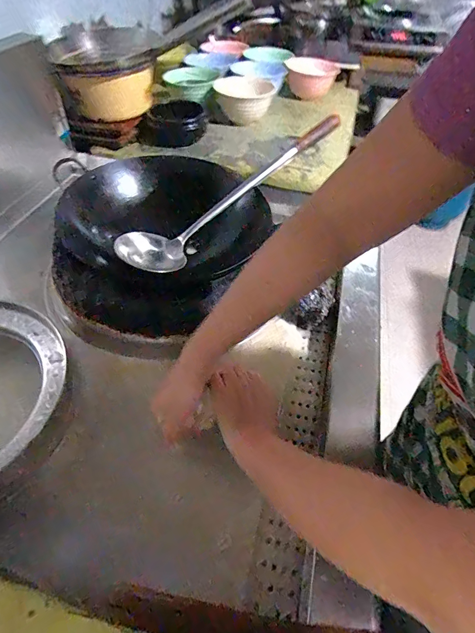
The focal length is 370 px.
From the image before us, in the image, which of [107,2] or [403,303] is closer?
[107,2]

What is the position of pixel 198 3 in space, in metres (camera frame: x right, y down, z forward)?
(-0.151, -1.210, 1.417)

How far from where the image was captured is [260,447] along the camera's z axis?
48.3 cm

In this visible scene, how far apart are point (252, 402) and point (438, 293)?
131.6 cm

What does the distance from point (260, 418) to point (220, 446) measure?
0.223ft

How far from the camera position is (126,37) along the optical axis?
3.370ft

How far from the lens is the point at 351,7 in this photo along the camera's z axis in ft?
5.09

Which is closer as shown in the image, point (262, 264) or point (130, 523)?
point (262, 264)

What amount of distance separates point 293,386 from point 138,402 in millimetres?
223

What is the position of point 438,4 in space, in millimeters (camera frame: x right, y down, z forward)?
(823, -1281, 1502)

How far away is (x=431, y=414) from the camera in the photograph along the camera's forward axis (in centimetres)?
41.6

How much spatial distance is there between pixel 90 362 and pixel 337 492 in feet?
1.23

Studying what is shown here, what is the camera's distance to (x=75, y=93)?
75.6 centimetres

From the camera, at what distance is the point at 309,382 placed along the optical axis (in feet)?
1.81

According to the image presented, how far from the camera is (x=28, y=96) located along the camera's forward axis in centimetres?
75.9

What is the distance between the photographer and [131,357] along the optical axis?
0.55 m

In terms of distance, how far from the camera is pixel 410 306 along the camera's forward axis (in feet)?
5.02

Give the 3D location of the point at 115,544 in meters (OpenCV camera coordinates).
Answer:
(-0.134, 0.250, 0.401)

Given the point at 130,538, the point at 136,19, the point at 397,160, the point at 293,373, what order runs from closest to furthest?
the point at 397,160, the point at 130,538, the point at 293,373, the point at 136,19

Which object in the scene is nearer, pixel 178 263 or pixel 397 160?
pixel 397 160

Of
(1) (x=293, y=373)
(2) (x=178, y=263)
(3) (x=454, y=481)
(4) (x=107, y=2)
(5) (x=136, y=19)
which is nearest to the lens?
(3) (x=454, y=481)

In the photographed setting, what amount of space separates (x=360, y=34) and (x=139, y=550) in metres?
1.58

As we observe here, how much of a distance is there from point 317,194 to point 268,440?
0.32 meters
